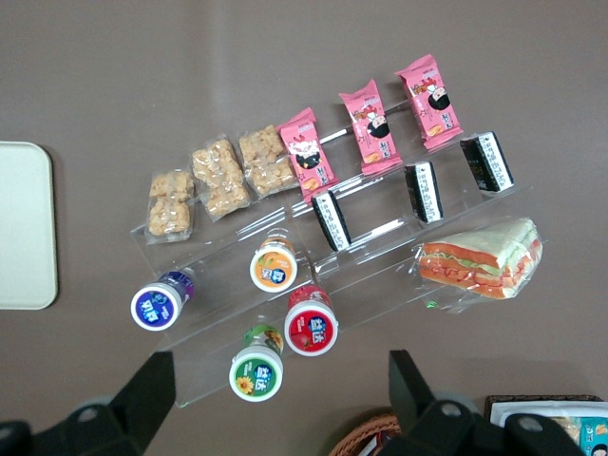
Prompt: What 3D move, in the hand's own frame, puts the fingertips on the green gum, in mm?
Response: 43 millimeters left, 113 millimeters down and 207 millimeters forward

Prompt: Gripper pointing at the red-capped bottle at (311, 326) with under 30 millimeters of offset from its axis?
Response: No

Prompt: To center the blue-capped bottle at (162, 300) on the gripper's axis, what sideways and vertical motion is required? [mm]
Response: 161 millimeters left and 65 millimeters down

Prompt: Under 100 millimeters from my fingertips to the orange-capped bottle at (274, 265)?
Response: No

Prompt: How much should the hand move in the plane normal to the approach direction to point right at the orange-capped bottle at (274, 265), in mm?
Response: 31 millimeters left and 24 millimeters down

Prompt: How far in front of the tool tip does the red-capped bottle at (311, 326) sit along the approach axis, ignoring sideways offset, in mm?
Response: 209 millimeters

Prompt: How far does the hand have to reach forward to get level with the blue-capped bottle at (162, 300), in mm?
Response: 264 millimeters

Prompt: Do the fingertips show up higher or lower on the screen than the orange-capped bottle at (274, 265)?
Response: Lower

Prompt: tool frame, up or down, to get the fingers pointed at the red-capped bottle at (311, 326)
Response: Down

